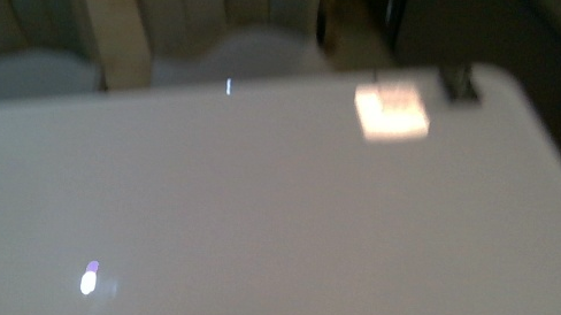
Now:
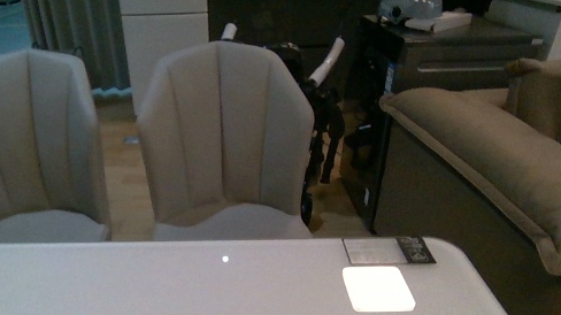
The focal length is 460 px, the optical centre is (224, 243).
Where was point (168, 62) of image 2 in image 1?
out of view
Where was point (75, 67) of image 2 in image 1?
out of view
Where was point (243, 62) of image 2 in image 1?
out of view
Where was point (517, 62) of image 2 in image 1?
out of view
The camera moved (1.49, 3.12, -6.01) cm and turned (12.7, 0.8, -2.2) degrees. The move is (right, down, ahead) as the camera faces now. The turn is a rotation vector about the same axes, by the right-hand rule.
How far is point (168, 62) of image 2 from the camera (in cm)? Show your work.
Same point in image 1: out of view, so can't triangulate
Depth by eye: about 107.5 cm
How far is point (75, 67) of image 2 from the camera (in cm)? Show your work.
Same point in image 1: out of view, so can't triangulate
Depth by eye: about 110.2 cm
